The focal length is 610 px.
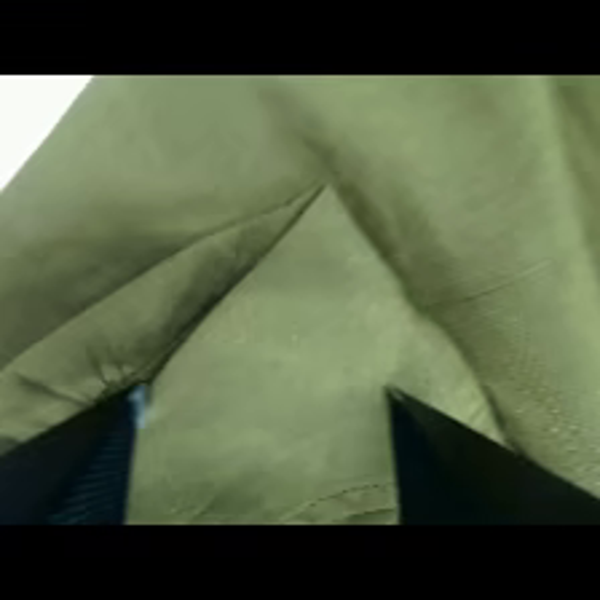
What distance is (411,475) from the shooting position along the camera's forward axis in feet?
0.58

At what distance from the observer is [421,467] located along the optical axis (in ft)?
0.55

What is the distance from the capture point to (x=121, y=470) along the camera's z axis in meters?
0.18

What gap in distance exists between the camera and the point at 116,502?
0.17m

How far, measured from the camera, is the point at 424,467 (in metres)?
0.17

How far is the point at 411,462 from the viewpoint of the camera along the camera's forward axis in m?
0.18

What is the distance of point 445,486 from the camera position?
155 millimetres

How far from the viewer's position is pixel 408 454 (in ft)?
0.60
